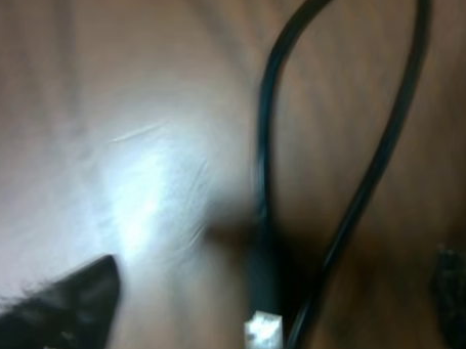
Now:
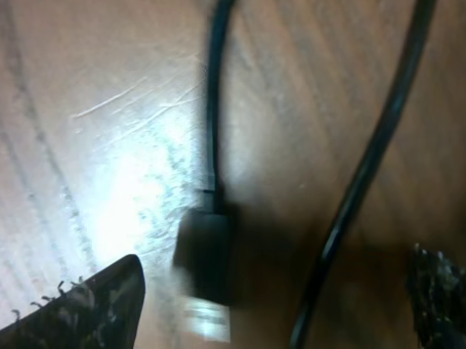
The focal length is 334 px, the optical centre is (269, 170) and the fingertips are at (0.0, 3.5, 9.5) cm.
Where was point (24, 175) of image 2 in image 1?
[66, 187]
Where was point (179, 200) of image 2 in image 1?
[200, 217]
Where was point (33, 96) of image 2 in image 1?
[83, 121]
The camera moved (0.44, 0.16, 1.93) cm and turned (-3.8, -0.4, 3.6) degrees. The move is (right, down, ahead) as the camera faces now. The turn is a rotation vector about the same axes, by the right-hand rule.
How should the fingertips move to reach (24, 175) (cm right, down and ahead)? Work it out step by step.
In image 1: (66, 187)
Lens distortion: small
With the camera's turn undone = (66, 187) rotated by (3.8, 0.4, -3.6) degrees = (70, 177)
Disparity in x = 70 - 24 = 46 px
Pixels from centre = 70 - 269 = -199 px
Depth = (focal length · move right - pixels from centre · move ahead) / disparity = (334 · 0.44 - (-199) · 1.93) / 46 = (146.96 - (-384.07)) / 46 = 531.03 / 46 = 11.5 cm
Right of the camera ≈ -8.6 cm
Down from the camera ≈ 0.2 cm
Offset = (right, down, depth) - fingertips = (-8.6, 0.2, 11.5) - (0.0, 3.5, 9.5) = (-8.6, -3.3, 2.0) cm
Between the fingers? no
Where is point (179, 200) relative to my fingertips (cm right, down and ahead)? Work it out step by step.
In image 1: (200, 217)
Lens distortion: small
With the camera's turn undone = (200, 217) rotated by (3.8, 0.4, -3.6) degrees = (205, 199)
Disparity in x = 205 - 179 = 26 px
Pixels from centre = 205 - 269 = -64 px
Depth = (focal length · move right - pixels from centre · move ahead) / disparity = (334 · 0.44 - (-64) · 1.93) / 26 = (146.96 - (-123.52)) / 26 = 270.48 / 26 = 10.4 cm
Right of the camera = (x - centre x) · depth / focal length = (179 - 269) · 10.4 / 334 = -2.8 cm
Down from the camera = (y - centre y) · depth / focal length = (200 - 170) · 10.4 / 334 = 0.9 cm
Offset = (right, down, depth) - fingertips = (-2.8, 0.9, 10.4) - (0.0, 3.5, 9.5) = (-2.8, -2.6, 0.9) cm
Between the fingers? no
